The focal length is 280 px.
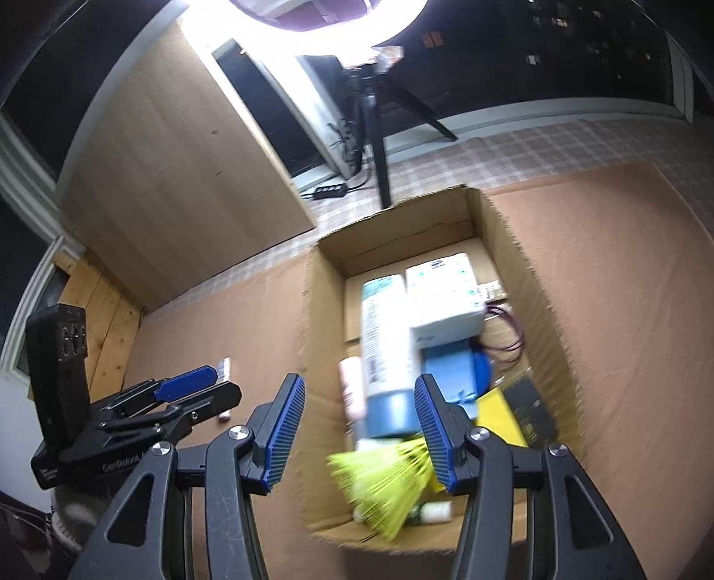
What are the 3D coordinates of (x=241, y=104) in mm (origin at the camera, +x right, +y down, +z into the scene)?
(-158, -260, 266)

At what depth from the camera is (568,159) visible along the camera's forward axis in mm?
258

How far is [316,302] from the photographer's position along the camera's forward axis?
0.796 feet

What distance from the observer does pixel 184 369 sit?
1.221ft

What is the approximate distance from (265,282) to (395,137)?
336 millimetres

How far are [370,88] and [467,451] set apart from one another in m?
0.378

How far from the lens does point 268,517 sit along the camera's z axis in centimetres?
19.5

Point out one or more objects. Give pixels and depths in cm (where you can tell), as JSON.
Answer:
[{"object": "black tripod", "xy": [379, 147], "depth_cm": 32.0}, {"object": "bright ring light", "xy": [308, 17]}]

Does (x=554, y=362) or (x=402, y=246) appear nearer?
(x=554, y=362)

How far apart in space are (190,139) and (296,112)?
166 mm

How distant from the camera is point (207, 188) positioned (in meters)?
0.352

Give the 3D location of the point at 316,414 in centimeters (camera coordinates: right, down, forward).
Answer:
(-3.5, 8.4, 19.5)

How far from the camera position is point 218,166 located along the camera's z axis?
325 millimetres

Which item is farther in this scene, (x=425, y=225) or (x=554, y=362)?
(x=425, y=225)

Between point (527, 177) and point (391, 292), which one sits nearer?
point (391, 292)

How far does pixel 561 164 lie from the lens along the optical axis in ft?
0.852

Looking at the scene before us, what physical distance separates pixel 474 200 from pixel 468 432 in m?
0.211

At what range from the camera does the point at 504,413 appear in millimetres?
148
